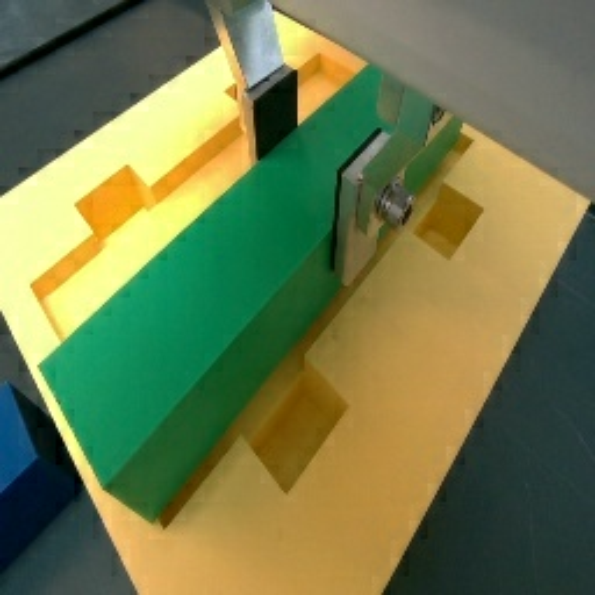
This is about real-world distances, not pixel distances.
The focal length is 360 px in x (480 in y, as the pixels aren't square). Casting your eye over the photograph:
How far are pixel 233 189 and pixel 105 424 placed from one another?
7.1 cm

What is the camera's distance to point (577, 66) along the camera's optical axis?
0.04 m

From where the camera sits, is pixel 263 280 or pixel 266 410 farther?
pixel 266 410

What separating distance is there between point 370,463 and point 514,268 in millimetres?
93

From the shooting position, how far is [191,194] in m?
0.20

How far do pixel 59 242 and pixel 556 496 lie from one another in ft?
0.83

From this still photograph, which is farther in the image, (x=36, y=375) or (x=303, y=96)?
(x=303, y=96)

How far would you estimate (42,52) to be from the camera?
37.2 centimetres

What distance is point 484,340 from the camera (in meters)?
0.14

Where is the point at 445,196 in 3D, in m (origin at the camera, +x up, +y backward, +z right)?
(0.039, -0.185, 0.079)

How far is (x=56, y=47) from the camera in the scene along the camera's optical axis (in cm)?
37.9

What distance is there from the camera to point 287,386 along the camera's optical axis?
0.15 m

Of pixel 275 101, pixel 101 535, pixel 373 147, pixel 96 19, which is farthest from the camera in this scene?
pixel 96 19

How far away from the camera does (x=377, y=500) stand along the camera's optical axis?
0.12 m

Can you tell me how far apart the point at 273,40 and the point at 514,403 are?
17.3 cm

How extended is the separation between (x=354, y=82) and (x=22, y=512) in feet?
0.66

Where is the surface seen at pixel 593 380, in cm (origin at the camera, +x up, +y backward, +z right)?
(-3.2, -18.8, 15.9)

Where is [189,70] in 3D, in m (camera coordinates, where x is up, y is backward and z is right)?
(0.114, -0.242, -0.068)

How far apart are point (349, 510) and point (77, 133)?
32.0cm

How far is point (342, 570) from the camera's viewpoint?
108mm

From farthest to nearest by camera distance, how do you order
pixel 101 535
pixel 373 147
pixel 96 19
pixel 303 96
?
pixel 96 19
pixel 303 96
pixel 101 535
pixel 373 147

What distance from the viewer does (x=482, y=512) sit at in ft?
0.53

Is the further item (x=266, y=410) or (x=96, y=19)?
(x=96, y=19)
